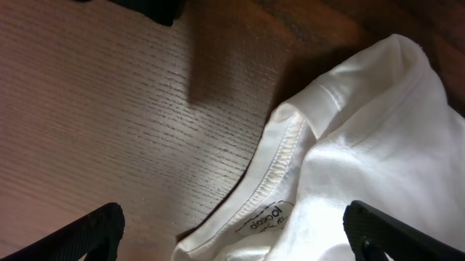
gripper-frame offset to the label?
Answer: 0.026 m to the right, 0.061 m down and 0.053 m forward, relative to the hand.
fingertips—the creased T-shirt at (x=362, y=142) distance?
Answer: Around 0.069 m, I'd say.
